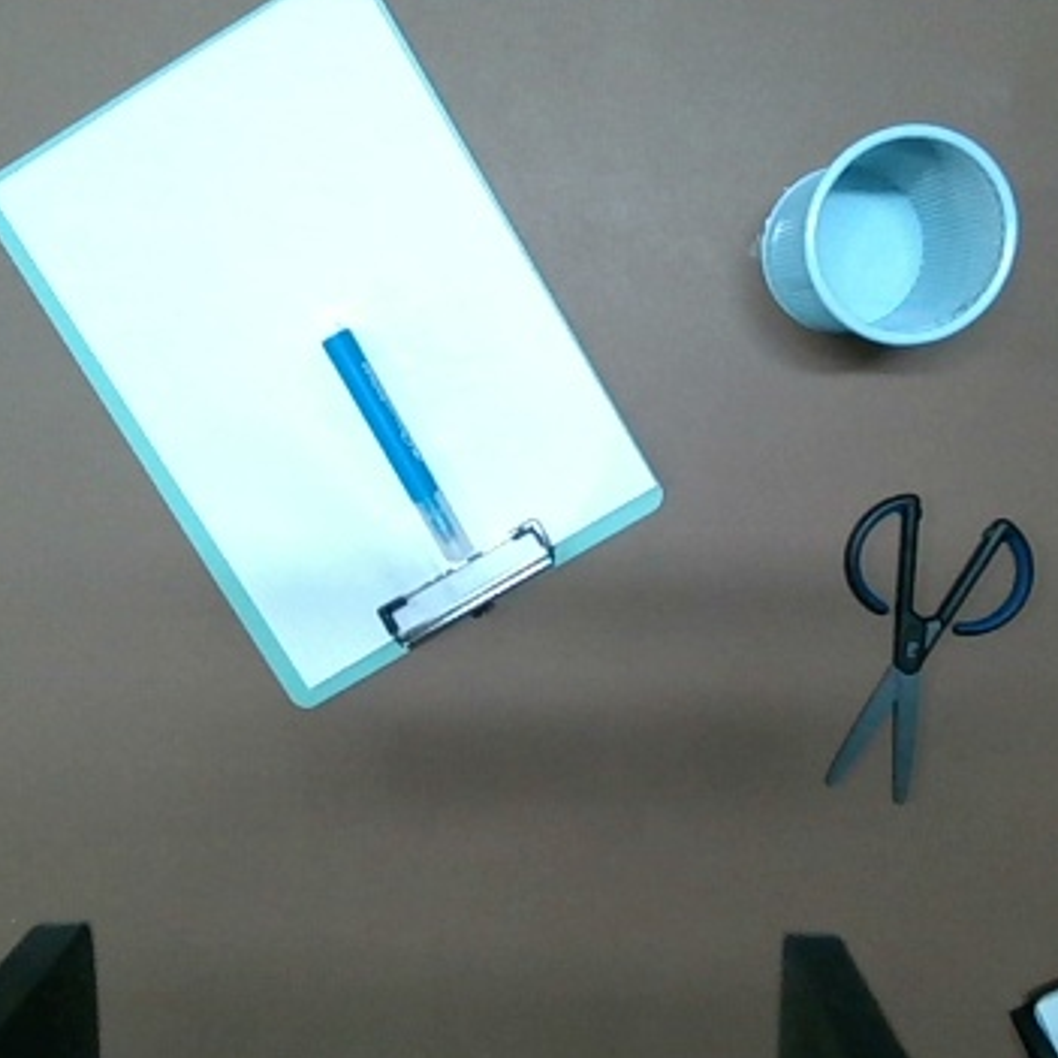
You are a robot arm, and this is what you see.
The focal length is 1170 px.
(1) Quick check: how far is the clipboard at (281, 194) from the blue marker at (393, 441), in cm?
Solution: 13.4 centimetres
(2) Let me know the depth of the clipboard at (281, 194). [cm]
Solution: 57.5 centimetres
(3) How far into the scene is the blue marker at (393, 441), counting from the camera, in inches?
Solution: 22.7 inches
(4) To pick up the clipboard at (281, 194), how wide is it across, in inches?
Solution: 8.8 inches
